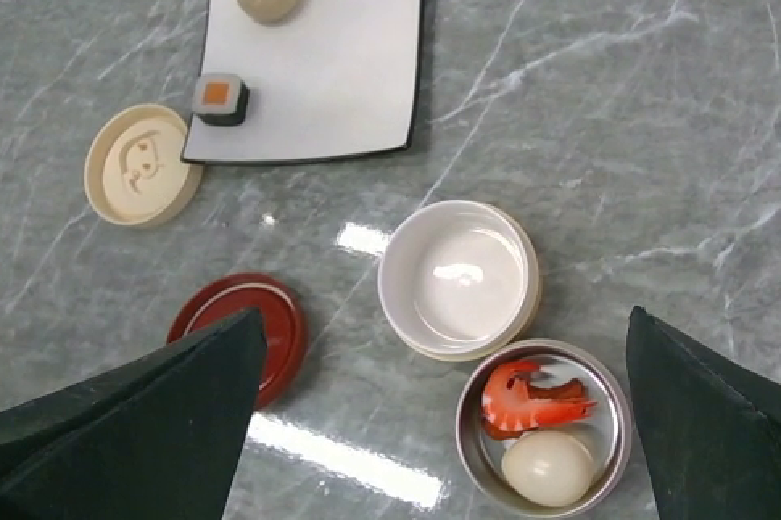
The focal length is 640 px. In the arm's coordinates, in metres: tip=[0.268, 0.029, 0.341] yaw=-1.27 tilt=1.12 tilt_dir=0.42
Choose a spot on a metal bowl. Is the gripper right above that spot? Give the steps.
Metal bowl: at (604, 433)
Spot straight below the gripper: (574, 370)
Offset right in the picture ≈ 0.019 m
Offset up in the picture ≈ -0.044 m
Picture right, in the arm's axes = (cos(yaw), sin(yaw)) = (cos(-1.27), sin(-1.27)) = (0.296, -0.955)
Picture up, in the arm's axes = (-sin(yaw), cos(yaw)) = (0.955, 0.296)
Move = offset right · picture right + offset up · picture up = 0.019 · (0.296, -0.955) + (-0.044) · (0.955, 0.296) = (-0.036, -0.031) m
Target = tip + move = (0.268, 0.029) + (-0.036, -0.031) = (0.232, -0.002) m
Length of the move = √((-0.036)² + (-0.031)²) = 0.048 m
Lined up (within 0.02 m)? 0.048 ≥ 0.02, so no
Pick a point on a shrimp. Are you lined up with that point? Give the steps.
Shrimp: at (514, 406)
Spot straight below the gripper: (574, 370)
Offset right in the picture ≈ -0.038 m
Offset up in the picture ≈ -0.024 m
Picture right, in the arm's axes = (cos(yaw), sin(yaw)) = (cos(-1.27), sin(-1.27)) = (0.296, -0.955)
Picture up, in the arm's axes = (-sin(yaw), cos(yaw)) = (0.955, 0.296)
Move = offset right · picture right + offset up · picture up = -0.038 · (0.296, -0.955) + (-0.024) · (0.955, 0.296) = (-0.034, 0.029) m
Target = tip + move = (0.268, 0.029) + (-0.034, 0.029) = (0.234, 0.058) m
Length of the move = √((-0.034)² + 0.029²) = 0.045 m
Lined up (within 0.02 m)? 0.045 ≥ 0.02, so no
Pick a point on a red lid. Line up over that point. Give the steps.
Red lid: at (232, 293)
Spot straight below the gripper: (574, 370)
Offset right in the picture ≈ -0.280 m
Offset up in the picture ≈ 0.066 m
Picture right, in the arm's axes = (cos(yaw), sin(yaw)) = (cos(-1.27), sin(-1.27)) = (0.296, -0.955)
Picture up, in the arm's axes = (-sin(yaw), cos(yaw)) = (0.955, 0.296)
Move = offset right · picture right + offset up · picture up = -0.280 · (0.296, -0.955) + 0.066 · (0.955, 0.296) = (-0.020, 0.287) m
Target = tip + move = (0.268, 0.029) + (-0.020, 0.287) = (0.248, 0.316) m
Length of the move = √((-0.020)² + 0.287²) = 0.288 m
Lined up already (within 0.02 m)? 0.288 ≥ 0.02, so no
